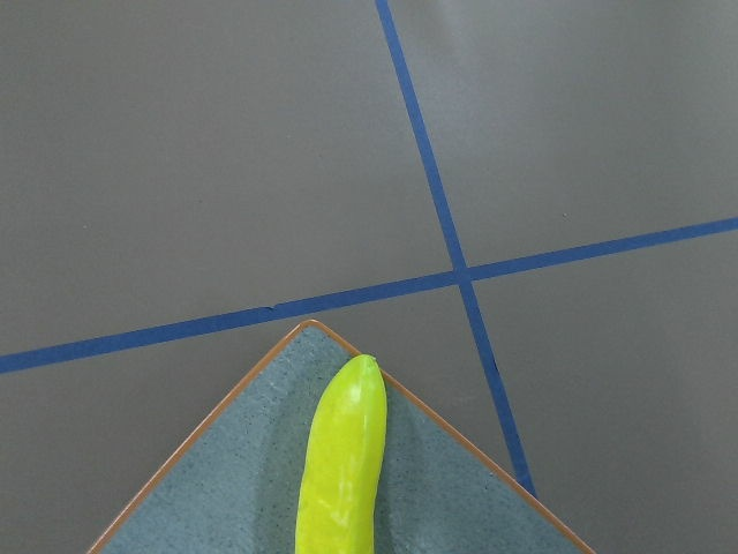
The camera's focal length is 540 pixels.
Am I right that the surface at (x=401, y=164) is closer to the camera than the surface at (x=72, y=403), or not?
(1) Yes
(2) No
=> 2
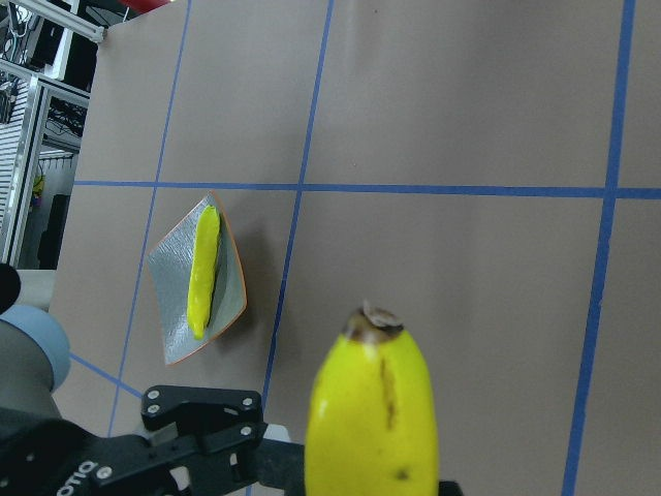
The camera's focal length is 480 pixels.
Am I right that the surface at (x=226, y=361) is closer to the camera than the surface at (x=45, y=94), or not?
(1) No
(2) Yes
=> 2
